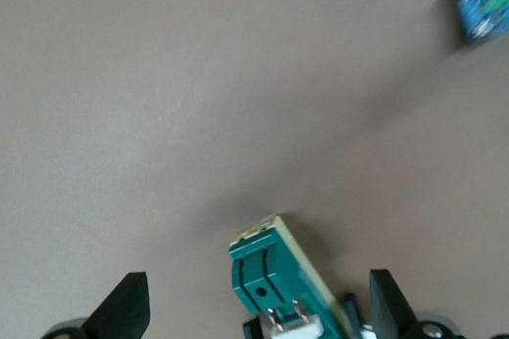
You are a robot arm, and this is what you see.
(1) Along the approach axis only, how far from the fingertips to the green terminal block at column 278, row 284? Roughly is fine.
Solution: Approximately 10 cm.
